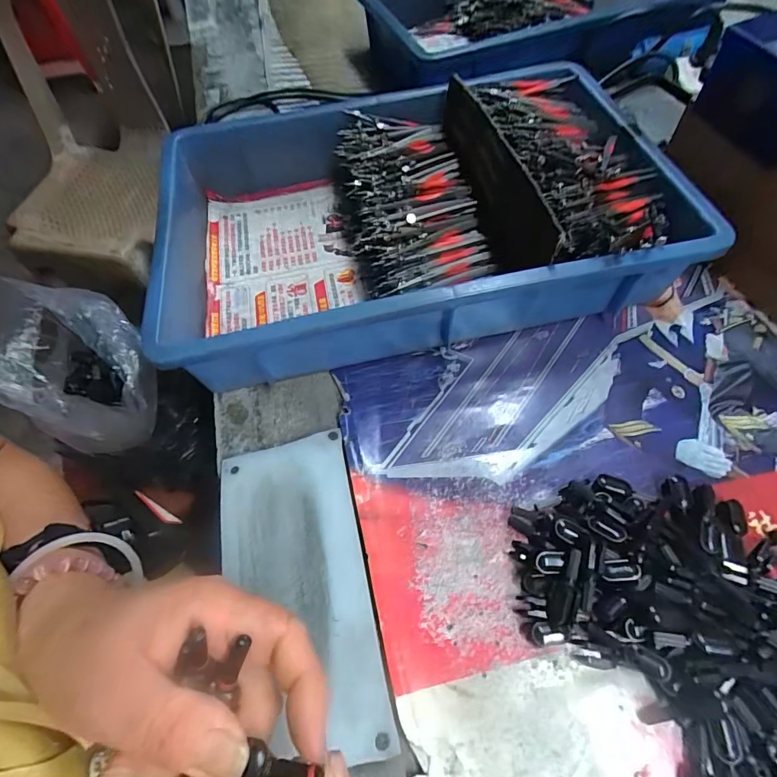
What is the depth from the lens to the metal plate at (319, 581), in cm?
28.1
